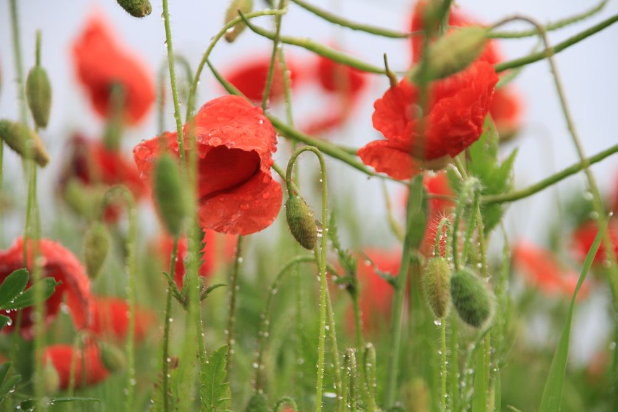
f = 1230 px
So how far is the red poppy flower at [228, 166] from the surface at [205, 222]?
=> 2.8 cm
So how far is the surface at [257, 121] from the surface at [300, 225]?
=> 4.4 cm
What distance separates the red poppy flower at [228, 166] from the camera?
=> 45.1 cm
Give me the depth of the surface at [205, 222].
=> 43.3 cm
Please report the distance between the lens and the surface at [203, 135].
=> 42.9 cm
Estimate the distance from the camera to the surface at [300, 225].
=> 42.3 cm
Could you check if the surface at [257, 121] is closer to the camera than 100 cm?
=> Yes
